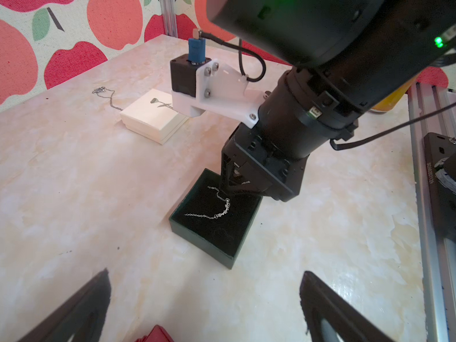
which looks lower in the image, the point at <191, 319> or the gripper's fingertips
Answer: The point at <191, 319>
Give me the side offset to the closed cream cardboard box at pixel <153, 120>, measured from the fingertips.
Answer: Left 8.7 cm
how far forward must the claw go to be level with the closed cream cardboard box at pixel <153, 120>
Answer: 25.4 cm
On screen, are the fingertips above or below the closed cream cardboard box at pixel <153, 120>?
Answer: Below
